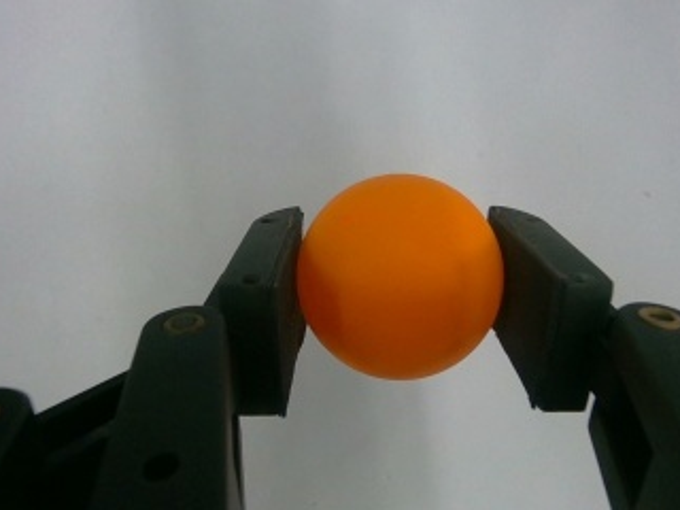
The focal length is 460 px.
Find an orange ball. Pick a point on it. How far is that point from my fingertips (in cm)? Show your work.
Where the fingertips would meet: pixel (399, 281), depth ≈ 11.2 cm
Orange ball: pixel (398, 258), depth ≈ 8.3 cm
Ahead = object depth - fingertip depth = 8.3 - 11.2 = -2.9 cm
Right of the fingertips ≈ -0.2 cm
Down from the fingertips ≈ -0.6 cm
Total distance = √(ahead² + right² + down²) = √((-2.9)² + (-0.2)² + (-0.6)²) = 3.0 cm
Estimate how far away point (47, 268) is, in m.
0.209
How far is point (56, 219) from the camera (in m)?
0.207
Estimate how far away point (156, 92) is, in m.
0.199
